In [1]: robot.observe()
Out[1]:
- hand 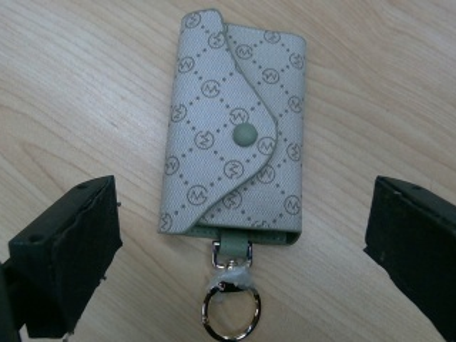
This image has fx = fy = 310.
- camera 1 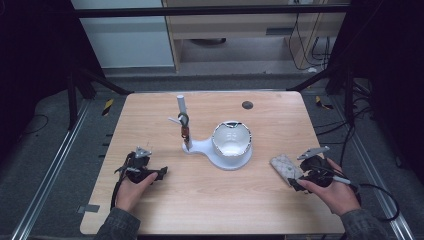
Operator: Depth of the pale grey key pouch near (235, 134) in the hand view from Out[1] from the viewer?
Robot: I'd say 13.2 cm.
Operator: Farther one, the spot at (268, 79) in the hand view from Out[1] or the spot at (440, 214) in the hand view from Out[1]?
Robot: The farther one is the spot at (268, 79) in the hand view from Out[1].
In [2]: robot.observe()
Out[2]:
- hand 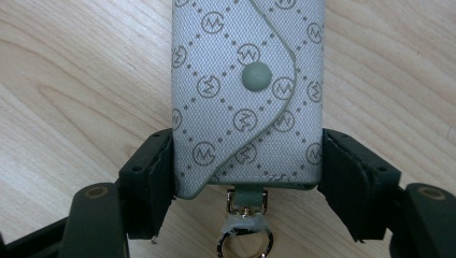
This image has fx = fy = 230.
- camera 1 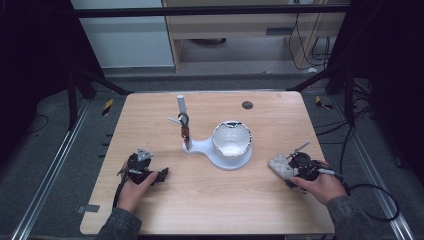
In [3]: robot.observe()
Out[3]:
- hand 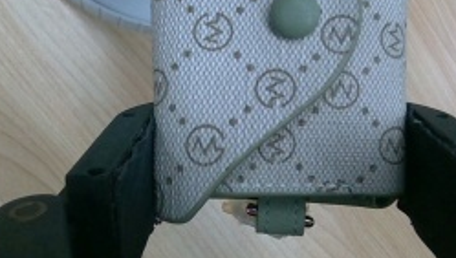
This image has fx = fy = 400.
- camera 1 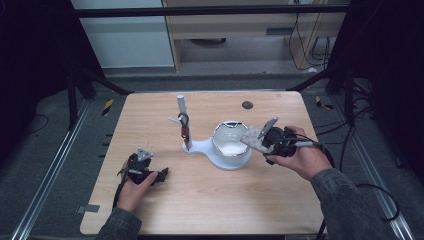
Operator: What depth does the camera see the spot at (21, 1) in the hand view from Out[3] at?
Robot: Somewhere near 19.8 cm.
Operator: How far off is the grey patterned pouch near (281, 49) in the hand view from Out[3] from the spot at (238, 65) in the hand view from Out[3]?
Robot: Somewhere around 0.9 cm.
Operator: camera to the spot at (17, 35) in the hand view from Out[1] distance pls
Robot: Approximately 15.5 cm.
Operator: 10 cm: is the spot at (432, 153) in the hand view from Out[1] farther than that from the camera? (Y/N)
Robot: Y
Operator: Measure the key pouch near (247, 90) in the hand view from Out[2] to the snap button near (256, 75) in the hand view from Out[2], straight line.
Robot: About 0.5 cm apart.
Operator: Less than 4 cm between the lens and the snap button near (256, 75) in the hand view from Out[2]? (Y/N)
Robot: N
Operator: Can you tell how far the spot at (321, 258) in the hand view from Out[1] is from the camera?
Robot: Estimated at 15.3 cm.
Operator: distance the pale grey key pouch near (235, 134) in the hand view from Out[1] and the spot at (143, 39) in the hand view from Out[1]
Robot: Best guess: 8.0 cm.
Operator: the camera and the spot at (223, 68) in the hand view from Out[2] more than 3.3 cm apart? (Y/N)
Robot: Y
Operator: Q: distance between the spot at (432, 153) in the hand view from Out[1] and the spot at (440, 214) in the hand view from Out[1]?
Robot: Roughly 12.3 cm in a straight line.
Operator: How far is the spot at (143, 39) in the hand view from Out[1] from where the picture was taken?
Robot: Maybe 16.4 cm.
